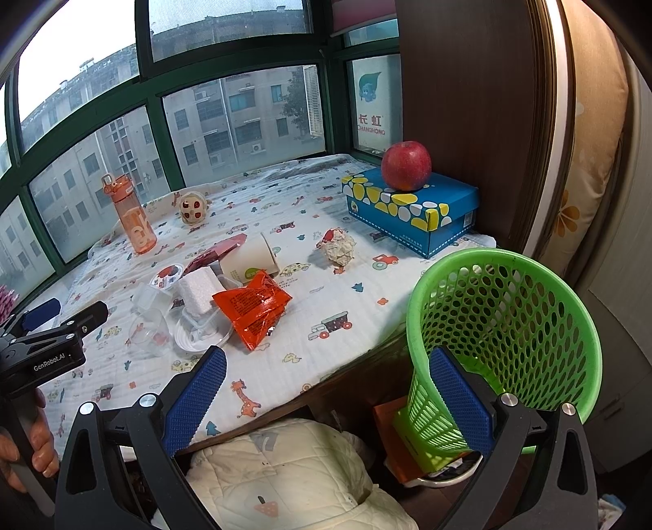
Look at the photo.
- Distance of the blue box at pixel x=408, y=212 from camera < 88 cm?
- Yes.
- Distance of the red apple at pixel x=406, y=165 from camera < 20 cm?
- No.
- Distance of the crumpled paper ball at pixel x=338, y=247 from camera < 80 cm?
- Yes.
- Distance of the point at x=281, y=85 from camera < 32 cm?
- No.
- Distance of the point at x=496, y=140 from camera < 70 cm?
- Yes.
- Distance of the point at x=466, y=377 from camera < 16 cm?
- Yes.
